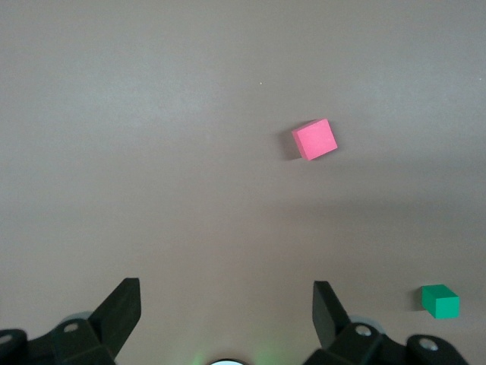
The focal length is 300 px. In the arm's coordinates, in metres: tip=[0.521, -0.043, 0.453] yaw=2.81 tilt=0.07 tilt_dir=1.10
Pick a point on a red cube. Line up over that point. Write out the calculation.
Red cube: pixel (315, 139)
Spot straight below the gripper: (242, 181)
Error right in the image ≈ 0.137 m
Error up in the image ≈ 0.085 m
Image right, in the arm's axes = (cos(yaw), sin(yaw)) = (cos(2.81), sin(2.81)) = (-0.946, 0.326)
Image up, in the arm's axes = (-sin(yaw), cos(yaw)) = (-0.326, -0.946)
Move = error right × image right + error up × image up = 0.137 × (-0.946, 0.326) + 0.085 × (-0.326, -0.946) = (-0.157, -0.036) m
New position = tip + move = (0.521, -0.043) + (-0.157, -0.036) = (0.364, -0.079) m
Distance to move = √((-0.157)² + (-0.036)²) = 0.161 m
Lined up before the move (within 0.02 m)? 0.161 ≥ 0.02, so no
